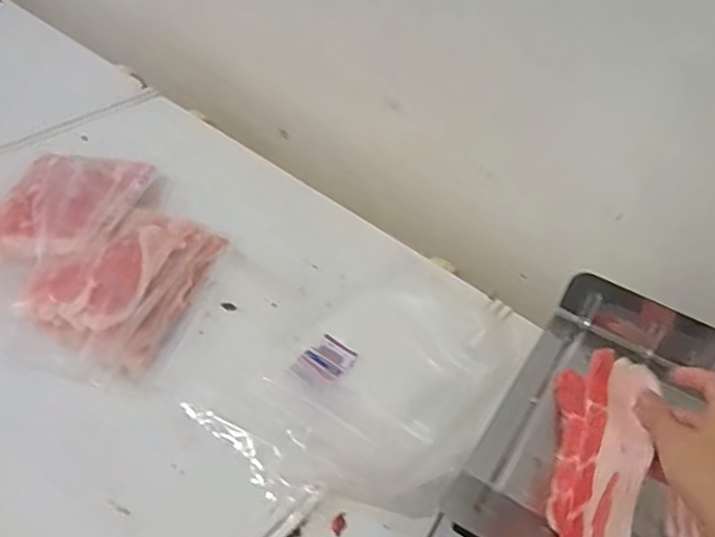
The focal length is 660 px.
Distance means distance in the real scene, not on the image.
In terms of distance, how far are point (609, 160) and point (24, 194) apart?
2.528 feet

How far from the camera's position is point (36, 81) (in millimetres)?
1698

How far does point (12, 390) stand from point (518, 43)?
0.74 metres

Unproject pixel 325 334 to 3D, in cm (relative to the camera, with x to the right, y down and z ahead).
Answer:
(-4.0, 8.3, 83.9)

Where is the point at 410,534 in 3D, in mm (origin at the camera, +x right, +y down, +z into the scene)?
(53, 263, 655)

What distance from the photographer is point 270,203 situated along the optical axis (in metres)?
1.05

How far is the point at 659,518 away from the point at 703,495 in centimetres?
17.2

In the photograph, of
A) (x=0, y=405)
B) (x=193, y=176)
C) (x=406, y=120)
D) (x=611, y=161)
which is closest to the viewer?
(x=0, y=405)

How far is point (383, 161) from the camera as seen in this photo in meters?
1.02

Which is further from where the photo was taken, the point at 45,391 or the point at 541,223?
the point at 541,223

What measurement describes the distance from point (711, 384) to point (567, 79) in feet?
1.52

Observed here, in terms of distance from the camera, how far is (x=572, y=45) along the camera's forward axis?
0.82m

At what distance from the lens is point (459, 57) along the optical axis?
89.7 cm

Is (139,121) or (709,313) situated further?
(139,121)

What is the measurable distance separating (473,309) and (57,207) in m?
0.57

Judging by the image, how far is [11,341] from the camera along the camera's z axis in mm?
780

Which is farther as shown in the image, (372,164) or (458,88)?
(372,164)

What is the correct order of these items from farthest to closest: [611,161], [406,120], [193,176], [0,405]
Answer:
1. [193,176]
2. [406,120]
3. [611,161]
4. [0,405]

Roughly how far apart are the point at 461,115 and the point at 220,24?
1.966ft

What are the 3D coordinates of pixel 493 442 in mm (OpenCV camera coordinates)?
(129, 165, 628)

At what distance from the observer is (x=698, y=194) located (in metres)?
0.78

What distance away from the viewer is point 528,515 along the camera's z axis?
591mm

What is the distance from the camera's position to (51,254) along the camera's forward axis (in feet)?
2.70
